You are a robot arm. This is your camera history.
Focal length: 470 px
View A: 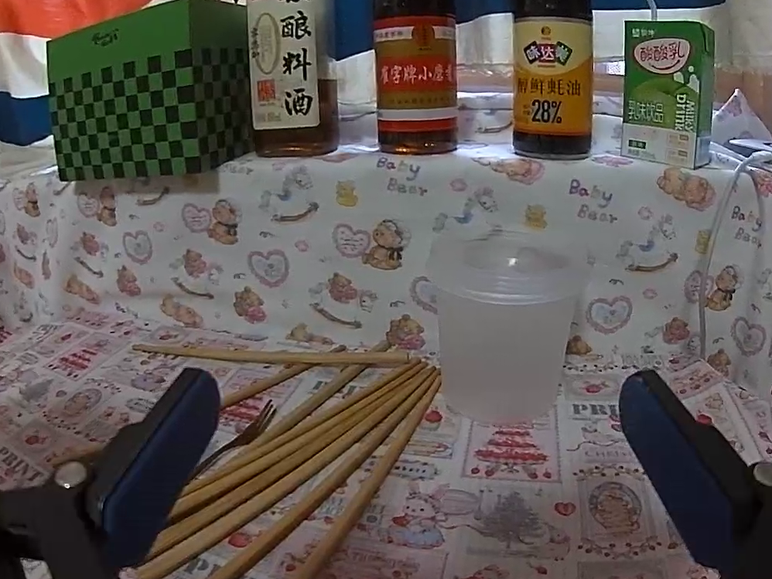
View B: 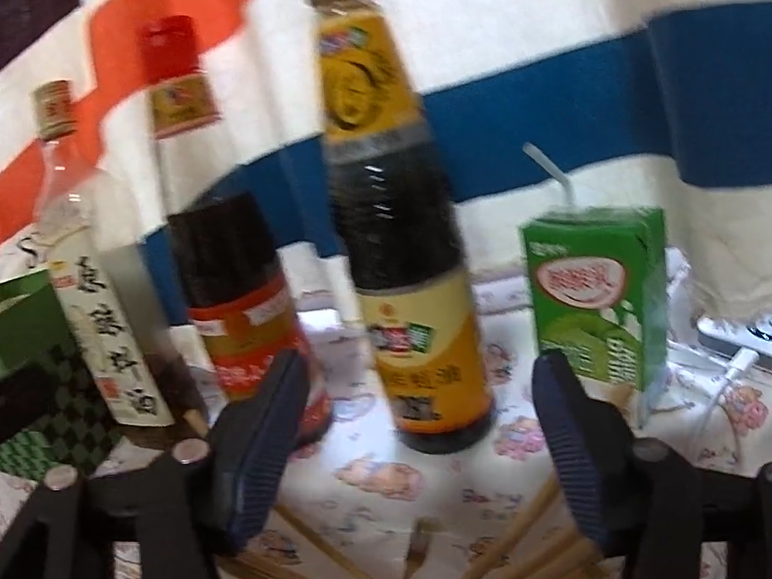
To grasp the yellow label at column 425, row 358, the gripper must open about 5.2 centimetres.
